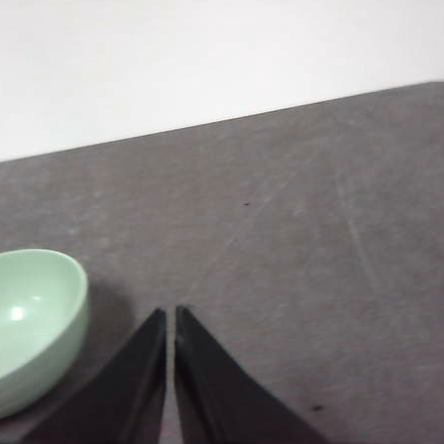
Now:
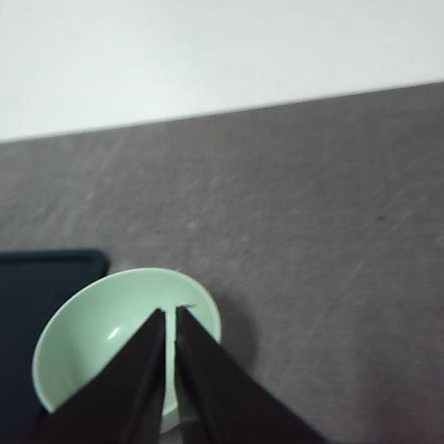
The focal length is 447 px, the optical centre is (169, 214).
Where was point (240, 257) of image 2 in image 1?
[119, 249]
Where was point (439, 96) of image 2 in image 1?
[292, 116]
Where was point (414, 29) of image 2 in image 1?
[264, 60]
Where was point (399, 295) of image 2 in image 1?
[265, 257]
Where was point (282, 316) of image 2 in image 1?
[159, 290]
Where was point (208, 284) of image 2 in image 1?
[86, 276]
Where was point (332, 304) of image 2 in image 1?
[205, 273]
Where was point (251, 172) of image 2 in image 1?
[132, 184]
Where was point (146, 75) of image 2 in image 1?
[27, 109]
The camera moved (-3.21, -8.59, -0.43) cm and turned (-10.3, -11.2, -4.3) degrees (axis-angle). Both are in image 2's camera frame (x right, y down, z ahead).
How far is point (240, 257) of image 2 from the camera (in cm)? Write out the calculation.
In image 1: (119, 249)
Lens distortion: small
Without the rotation = (119, 249) rotated by (10.3, 11.2, 4.3) degrees = (207, 168)
Parallax in y = 168 - 257 = -89 px
Pixels from centre = 168 - 214 = -46 px
Depth = (focal length * move down - pixels from centre * move ahead) / parallax = (447 * (-8.59) - (-46) * (-0.43)) / (-89) = (-3839.73 - 19.78) / (-89) = -3859.51 / (-89) = 43.4 cm
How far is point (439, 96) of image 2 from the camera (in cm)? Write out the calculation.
In image 1: (292, 116)
Lens distortion: small
Without the rotation = (292, 116) rotated by (10.3, 11.2, 4.3) degrees = (415, 30)
Parallax in y = 30 - 96 = -66 px
Pixels from centre = 30 - 214 = -184 px
Depth = (focal length * move down - pixels from centre * move ahead) / parallax = (447 * (-8.59) - (-184) * (-0.43)) / (-66) = (-3839.73 - 79.12) / (-66) = -3918.85 / (-66) = 59.4 cm
